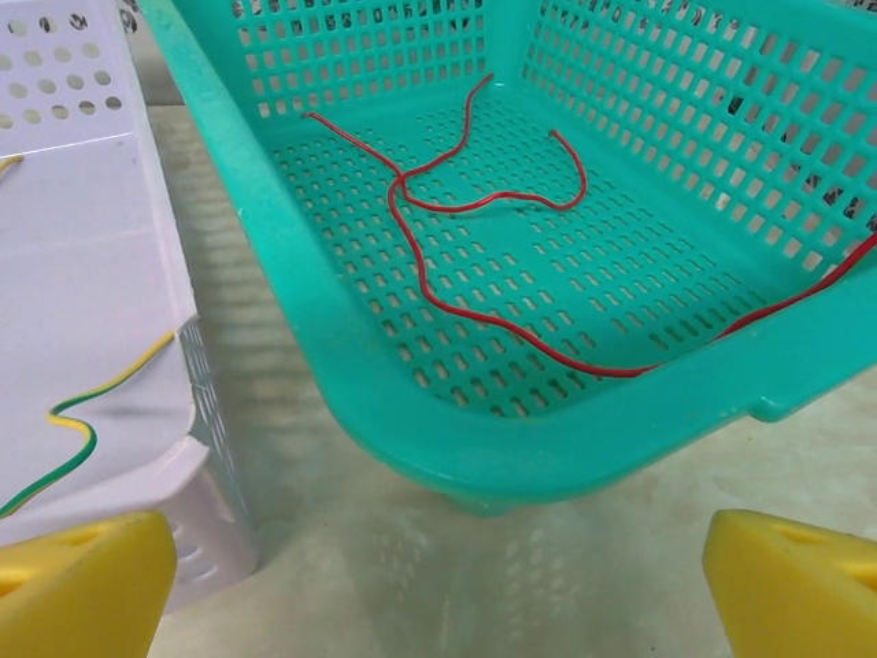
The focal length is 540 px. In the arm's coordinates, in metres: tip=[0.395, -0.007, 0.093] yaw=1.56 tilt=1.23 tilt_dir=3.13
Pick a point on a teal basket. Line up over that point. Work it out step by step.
Teal basket: pixel (720, 119)
Spot straight below the gripper: (442, 538)
Gap right in the image ≈ 0.139 m
Gap up in the image ≈ 0.220 m
Image right, in the arm's axes = (cos(yaw), sin(yaw)) = (cos(1.56), sin(1.56)) = (0.011, 1.000)
Image up, in the arm's axes = (-sin(yaw), cos(yaw)) = (-1.000, 0.011)
Move = gap right * image right + gap up * image up = 0.139 * (0.011, 1.000) + 0.220 * (-1.000, 0.011) = (-0.218, 0.141) m
Goal = tip + move = (0.395, -0.007) + (-0.218, 0.141) = (0.177, 0.134) m
Length of the move = sqrt((-0.218)^2 + 0.141^2) = 0.260 m
Lined up to begin with (within 0.02 m)? 0.260 >= 0.02, so no
